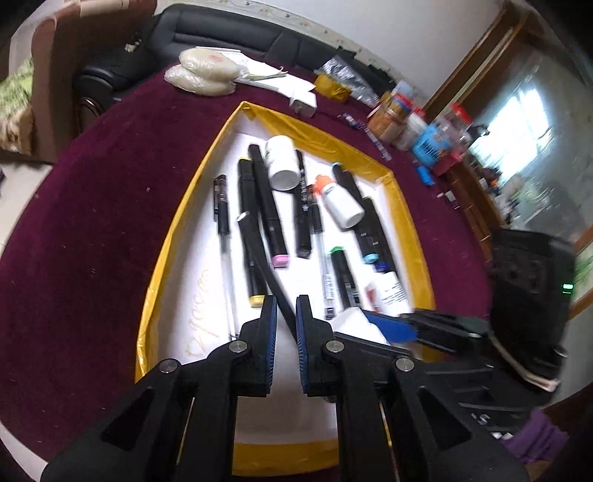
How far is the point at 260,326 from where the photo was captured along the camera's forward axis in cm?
9.4

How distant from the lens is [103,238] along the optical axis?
12.5 cm

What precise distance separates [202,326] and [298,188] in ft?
0.512

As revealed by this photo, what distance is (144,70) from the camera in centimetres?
77.3

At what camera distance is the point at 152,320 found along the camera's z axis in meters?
0.090

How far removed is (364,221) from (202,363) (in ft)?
0.719

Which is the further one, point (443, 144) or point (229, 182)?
point (443, 144)

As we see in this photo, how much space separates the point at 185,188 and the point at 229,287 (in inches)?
3.74

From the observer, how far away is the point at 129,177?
158 millimetres

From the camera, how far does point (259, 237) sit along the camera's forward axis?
17.1 cm

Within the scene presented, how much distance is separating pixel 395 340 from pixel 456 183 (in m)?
1.356

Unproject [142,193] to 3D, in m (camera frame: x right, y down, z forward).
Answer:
(-0.116, -0.041, 0.158)

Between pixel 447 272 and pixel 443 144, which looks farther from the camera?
pixel 443 144

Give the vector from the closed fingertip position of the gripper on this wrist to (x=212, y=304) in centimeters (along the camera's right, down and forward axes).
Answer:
(-4.7, 0.5, 1.1)

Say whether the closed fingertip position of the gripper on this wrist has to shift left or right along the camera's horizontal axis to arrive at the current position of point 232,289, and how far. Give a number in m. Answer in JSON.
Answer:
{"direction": "left", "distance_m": 0.036}

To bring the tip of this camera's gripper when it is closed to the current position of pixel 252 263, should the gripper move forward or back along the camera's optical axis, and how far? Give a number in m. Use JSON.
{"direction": "forward", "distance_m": 0.030}

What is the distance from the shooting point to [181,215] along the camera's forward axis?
0.119 metres

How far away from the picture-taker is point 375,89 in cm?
128.2

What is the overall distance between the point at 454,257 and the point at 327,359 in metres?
0.437

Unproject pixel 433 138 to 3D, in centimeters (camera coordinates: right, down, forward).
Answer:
(40.3, -28.6, 47.4)

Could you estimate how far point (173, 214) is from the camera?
16.3 centimetres

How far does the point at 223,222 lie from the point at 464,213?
0.723m

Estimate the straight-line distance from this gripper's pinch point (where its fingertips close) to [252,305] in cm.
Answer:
3.1

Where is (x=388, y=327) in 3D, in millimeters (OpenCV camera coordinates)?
(73, 59, 142)

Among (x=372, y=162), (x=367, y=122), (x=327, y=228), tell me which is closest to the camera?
(x=327, y=228)

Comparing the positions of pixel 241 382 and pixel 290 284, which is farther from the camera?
pixel 290 284

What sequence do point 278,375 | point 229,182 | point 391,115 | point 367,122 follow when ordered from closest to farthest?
point 278,375 < point 229,182 < point 391,115 < point 367,122
